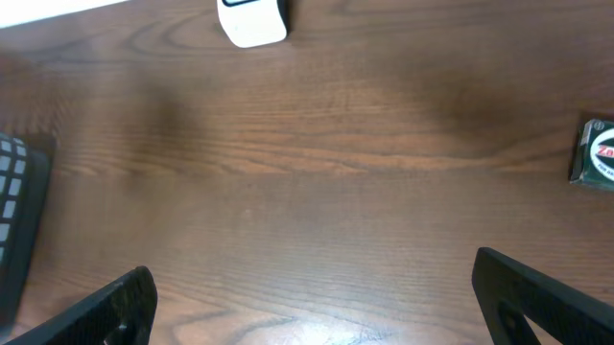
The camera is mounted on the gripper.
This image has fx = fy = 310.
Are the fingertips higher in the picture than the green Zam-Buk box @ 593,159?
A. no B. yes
A
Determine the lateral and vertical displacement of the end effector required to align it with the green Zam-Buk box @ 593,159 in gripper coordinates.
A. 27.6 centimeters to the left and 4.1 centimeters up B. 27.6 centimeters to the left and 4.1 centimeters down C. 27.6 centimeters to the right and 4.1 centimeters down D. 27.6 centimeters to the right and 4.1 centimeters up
C
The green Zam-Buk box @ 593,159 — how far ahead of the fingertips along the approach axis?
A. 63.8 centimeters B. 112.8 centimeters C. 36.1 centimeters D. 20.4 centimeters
D
